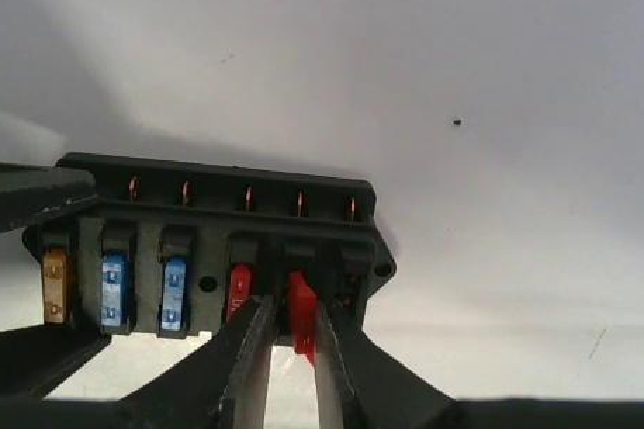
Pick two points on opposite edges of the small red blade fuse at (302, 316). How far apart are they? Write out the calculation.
Physical size ~ 2.2 cm
Opposite edges: (302, 274), (302, 353)
Size in the image = 353 - 274 = 79 px
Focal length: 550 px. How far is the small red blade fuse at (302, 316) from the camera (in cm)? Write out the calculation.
Distance from the camera = focal length * physical size / size in the image = 550 * 2.2 / 79 = 15.3 cm
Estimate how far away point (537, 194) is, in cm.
17.5
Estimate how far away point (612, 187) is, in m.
0.17
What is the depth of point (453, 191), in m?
0.17
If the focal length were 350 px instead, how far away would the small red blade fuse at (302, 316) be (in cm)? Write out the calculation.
Distance from the camera = focal length * physical size / size in the image = 350 * 2.2 / 79 = 9.7 cm
